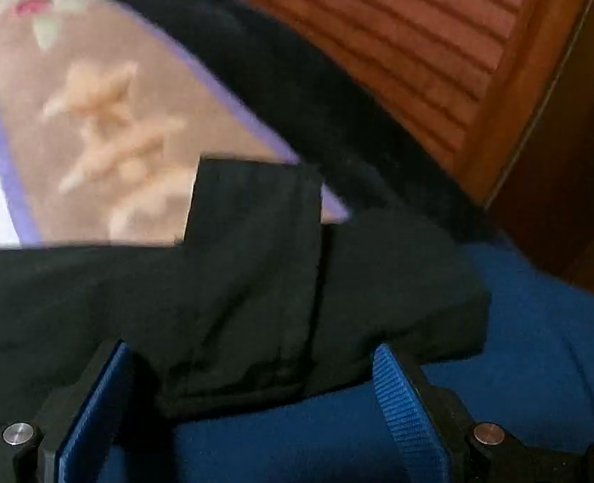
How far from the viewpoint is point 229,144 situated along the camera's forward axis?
24.4 centimetres

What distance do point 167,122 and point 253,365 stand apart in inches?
7.49

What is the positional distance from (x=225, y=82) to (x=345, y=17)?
173 mm

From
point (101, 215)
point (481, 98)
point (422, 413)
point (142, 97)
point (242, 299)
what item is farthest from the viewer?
point (481, 98)

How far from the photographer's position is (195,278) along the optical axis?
0.120 meters

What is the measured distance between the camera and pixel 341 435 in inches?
4.17

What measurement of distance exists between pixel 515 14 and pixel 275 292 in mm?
285

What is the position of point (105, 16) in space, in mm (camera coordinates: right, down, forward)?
(-163, -197, 326)

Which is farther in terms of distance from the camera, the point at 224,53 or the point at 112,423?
the point at 224,53

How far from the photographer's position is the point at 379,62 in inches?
14.73

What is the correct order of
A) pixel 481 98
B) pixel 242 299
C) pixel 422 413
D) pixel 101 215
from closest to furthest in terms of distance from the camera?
1. pixel 422 413
2. pixel 242 299
3. pixel 101 215
4. pixel 481 98

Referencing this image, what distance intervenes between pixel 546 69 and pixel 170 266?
299mm

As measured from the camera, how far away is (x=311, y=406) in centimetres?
11.1

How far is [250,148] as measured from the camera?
0.243m

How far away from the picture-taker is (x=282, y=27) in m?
0.337

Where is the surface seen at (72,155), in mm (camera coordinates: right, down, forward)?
(-136, -53, 244)

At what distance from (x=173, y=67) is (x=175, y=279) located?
216 mm

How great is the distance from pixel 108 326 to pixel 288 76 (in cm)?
23.2

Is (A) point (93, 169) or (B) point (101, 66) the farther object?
(B) point (101, 66)

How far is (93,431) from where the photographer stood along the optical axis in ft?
0.241

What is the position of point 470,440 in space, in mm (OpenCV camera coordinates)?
(33, 37, 72)

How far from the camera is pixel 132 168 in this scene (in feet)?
0.774
